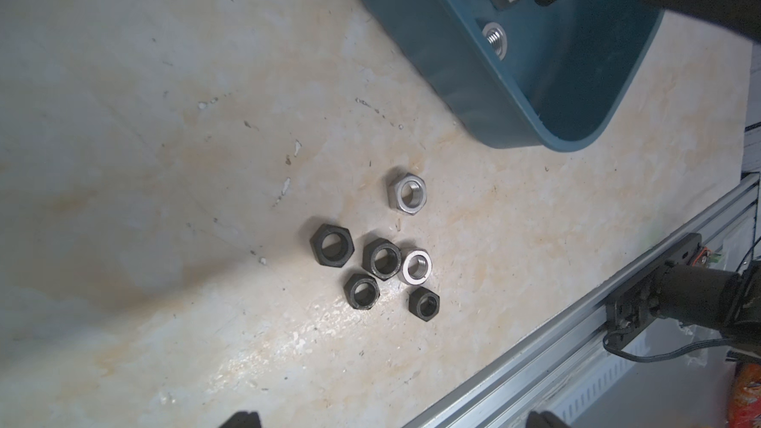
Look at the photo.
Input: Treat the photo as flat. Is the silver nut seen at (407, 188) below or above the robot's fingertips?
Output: above
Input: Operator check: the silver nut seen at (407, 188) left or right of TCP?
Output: right
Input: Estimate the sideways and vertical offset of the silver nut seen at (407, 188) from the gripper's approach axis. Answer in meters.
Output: right: 0.016m and up: 0.037m
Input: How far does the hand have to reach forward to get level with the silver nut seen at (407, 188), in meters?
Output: 0.135m
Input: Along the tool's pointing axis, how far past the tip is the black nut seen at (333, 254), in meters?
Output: 0.100m
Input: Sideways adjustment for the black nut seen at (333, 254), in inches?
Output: left: 1.3in
